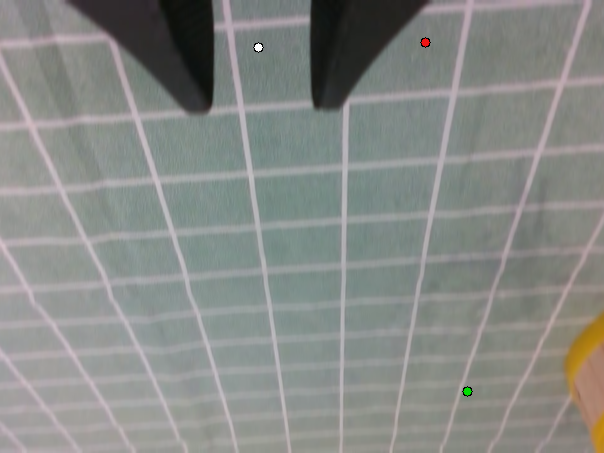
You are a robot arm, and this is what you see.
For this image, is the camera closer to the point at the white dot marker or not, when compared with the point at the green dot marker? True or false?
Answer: True.
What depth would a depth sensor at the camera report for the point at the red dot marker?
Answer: Approx. 24.0 centimeters.
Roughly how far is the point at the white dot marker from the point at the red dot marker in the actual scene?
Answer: Approx. 7.0 centimeters.
